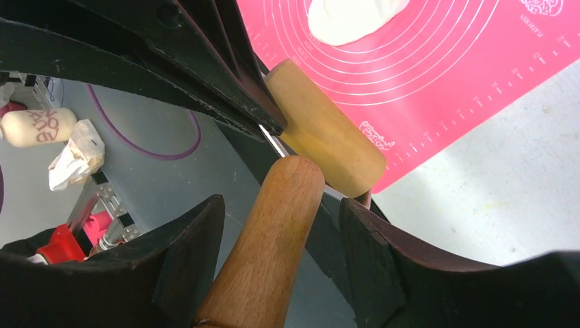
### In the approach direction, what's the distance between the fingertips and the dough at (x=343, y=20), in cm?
26.4 cm

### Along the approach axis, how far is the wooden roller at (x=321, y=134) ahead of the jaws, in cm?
4.2 cm

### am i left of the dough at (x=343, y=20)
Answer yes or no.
yes

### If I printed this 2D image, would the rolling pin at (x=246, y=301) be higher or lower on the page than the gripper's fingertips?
lower

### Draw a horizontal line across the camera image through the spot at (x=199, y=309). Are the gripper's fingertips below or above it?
above

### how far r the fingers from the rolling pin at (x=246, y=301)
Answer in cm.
6.1 cm

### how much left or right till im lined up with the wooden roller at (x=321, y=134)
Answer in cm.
right 2.2 cm

